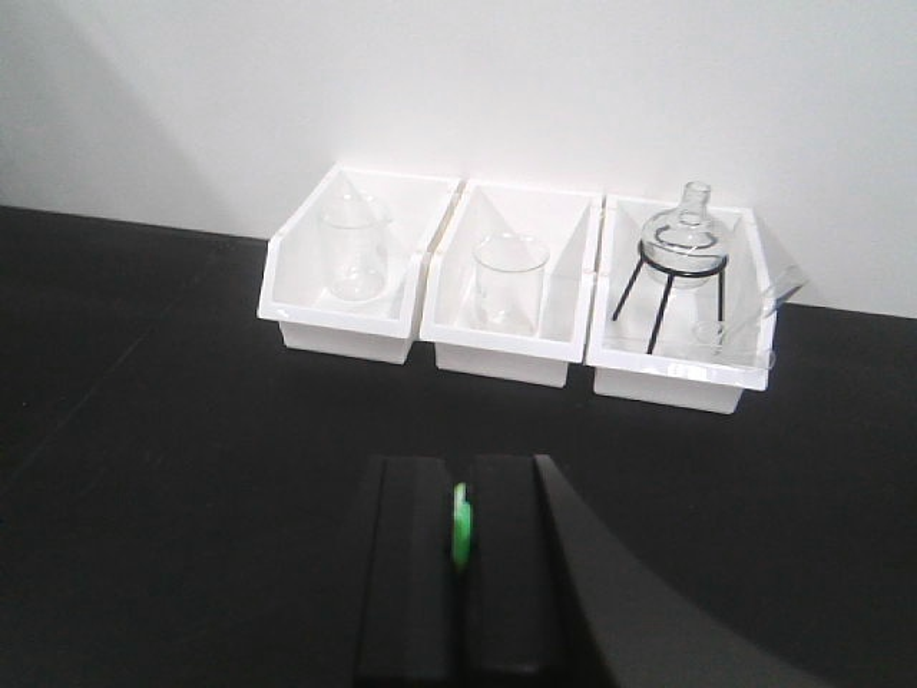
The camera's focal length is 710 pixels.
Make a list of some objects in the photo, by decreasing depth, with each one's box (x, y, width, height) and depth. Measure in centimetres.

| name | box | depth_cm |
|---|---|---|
| clear glass beaker | [320, 179, 70, 122] | 81.5 |
| white plastic bin | [420, 181, 182, 206] | 81.2 |
| white plastic bin | [258, 166, 200, 198] | 73.3 |
| clear glass beaker | [473, 231, 77, 104] | 67.0 |
| clear glass flask | [640, 182, 89, 106] | 63.9 |
| white plastic bin | [586, 196, 189, 217] | 63.1 |

